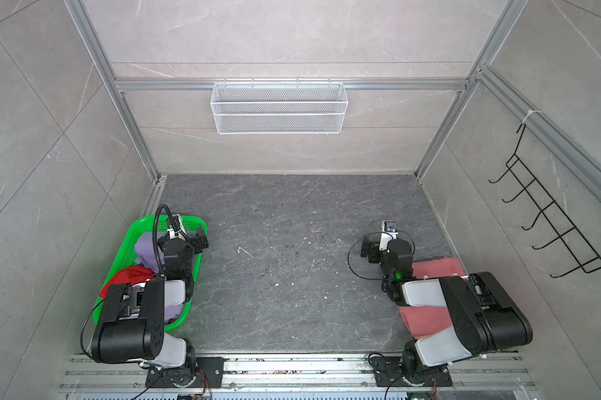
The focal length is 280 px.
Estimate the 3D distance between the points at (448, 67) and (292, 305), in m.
0.924
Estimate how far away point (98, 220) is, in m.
0.862
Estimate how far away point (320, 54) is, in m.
0.868
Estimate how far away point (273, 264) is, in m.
0.957
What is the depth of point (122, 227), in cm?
99.9
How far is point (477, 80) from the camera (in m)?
0.905
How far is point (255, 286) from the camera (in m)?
0.908
